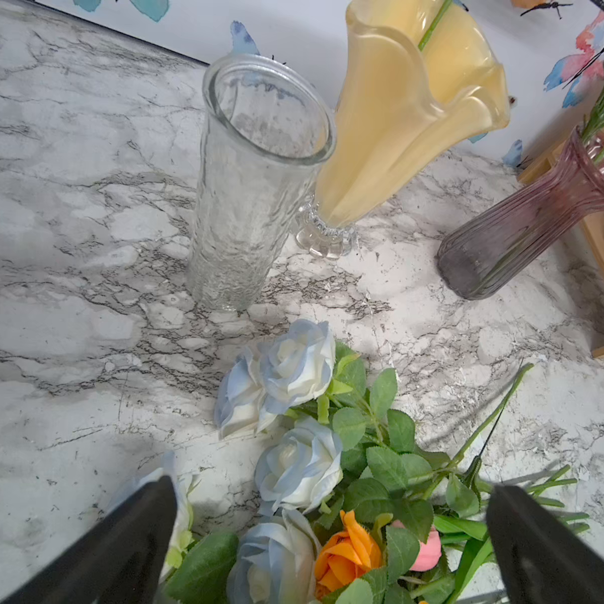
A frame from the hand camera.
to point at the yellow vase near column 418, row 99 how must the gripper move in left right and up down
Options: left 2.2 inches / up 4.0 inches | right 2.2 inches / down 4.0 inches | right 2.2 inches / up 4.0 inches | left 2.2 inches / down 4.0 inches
right 2.2 inches / up 4.0 inches
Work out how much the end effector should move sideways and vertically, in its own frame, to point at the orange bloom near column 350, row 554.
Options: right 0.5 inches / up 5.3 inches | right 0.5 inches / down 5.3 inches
right 0.5 inches / down 5.3 inches
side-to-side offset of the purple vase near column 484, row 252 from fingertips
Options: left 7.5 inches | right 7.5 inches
right 7.5 inches
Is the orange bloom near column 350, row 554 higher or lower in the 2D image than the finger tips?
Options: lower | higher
lower
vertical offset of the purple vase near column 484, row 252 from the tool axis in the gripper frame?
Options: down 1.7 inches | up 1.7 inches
down 1.7 inches
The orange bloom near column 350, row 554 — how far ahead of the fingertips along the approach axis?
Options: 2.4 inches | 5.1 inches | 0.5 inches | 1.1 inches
2.4 inches
